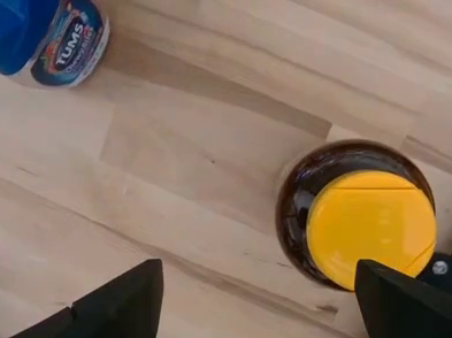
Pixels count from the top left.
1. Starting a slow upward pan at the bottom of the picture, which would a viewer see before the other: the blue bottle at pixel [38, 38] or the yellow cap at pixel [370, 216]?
The yellow cap
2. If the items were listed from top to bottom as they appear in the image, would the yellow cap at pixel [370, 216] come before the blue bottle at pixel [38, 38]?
No
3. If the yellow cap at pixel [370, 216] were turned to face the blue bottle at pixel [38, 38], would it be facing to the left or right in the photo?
Left
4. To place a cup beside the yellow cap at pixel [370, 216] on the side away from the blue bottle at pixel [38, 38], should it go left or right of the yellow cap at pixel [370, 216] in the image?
Right
